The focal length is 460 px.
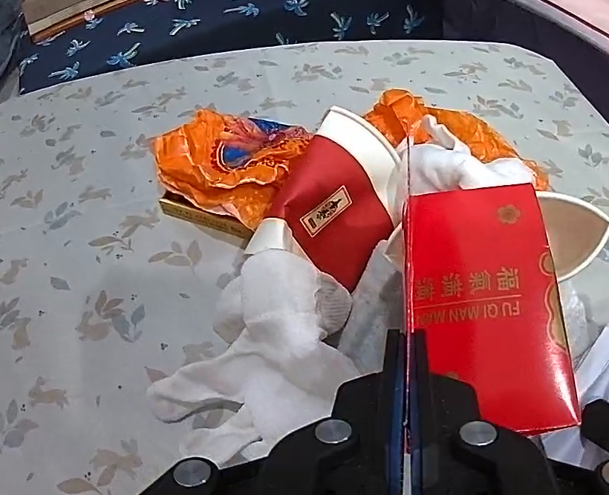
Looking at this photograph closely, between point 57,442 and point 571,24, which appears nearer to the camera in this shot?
point 57,442

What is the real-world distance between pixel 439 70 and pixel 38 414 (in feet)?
1.35

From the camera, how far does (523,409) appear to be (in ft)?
0.38

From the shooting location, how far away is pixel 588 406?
15.6cm

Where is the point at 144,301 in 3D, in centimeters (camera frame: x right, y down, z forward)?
(-9.3, 3.1, 25.0)

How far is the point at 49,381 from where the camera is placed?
8.72 inches

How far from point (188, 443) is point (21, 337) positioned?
0.434 feet

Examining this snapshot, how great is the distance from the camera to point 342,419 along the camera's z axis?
0.293 ft

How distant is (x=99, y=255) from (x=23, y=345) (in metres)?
0.08

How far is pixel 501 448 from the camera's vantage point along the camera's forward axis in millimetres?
69

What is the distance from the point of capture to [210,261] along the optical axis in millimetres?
266

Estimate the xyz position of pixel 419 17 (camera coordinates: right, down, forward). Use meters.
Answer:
(0.195, -0.420, 0.739)

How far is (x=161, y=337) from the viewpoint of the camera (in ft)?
0.77

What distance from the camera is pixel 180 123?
362 mm

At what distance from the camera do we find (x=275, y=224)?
205 millimetres

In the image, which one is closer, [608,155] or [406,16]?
[608,155]

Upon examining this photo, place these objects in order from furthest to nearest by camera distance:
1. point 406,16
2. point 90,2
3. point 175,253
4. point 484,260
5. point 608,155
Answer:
point 406,16 → point 90,2 → point 608,155 → point 175,253 → point 484,260

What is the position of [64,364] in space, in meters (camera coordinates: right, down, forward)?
(-0.138, 0.065, 0.228)

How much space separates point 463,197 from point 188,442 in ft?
0.53

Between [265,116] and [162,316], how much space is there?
0.19 meters

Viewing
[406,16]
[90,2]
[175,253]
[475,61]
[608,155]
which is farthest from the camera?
[406,16]

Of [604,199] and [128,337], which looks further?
[604,199]
